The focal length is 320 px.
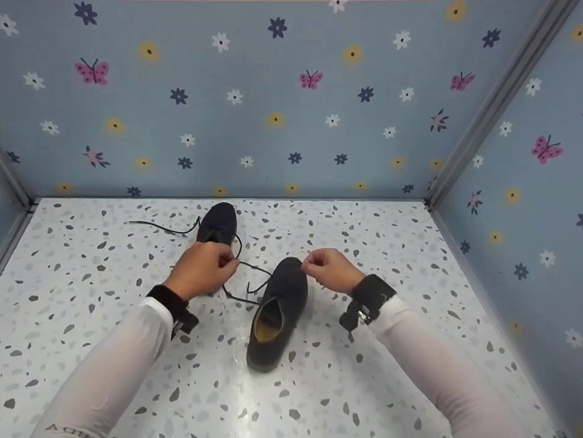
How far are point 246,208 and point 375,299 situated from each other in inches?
18.81

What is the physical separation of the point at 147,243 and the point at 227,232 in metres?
0.207

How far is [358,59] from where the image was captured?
72.2cm

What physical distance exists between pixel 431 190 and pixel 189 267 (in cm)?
83.8

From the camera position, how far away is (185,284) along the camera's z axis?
0.492 metres

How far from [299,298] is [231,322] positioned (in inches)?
6.02

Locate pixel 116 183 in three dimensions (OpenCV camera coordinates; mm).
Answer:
(-483, -98, 856)

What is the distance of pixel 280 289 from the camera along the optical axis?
64.0 cm

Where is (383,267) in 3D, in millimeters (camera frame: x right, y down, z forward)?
(233, 125, 832)

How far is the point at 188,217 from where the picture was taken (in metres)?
0.847

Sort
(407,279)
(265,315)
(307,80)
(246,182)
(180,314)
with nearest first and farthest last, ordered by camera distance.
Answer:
1. (180,314)
2. (265,315)
3. (307,80)
4. (407,279)
5. (246,182)

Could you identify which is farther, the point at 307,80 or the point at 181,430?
the point at 307,80

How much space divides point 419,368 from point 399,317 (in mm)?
74

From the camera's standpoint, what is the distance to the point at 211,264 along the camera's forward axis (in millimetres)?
526

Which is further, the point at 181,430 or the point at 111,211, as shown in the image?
the point at 111,211

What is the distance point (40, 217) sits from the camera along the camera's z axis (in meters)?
0.771

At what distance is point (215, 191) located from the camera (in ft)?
3.020

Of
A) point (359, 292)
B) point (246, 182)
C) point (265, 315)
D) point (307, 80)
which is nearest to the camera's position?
point (359, 292)

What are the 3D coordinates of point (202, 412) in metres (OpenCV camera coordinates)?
(-0.156, 0.340, 0.550)

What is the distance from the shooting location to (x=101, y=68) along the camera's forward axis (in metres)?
0.645

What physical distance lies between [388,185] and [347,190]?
0.441 feet

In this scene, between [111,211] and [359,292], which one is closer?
[359,292]

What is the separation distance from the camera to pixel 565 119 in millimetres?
687
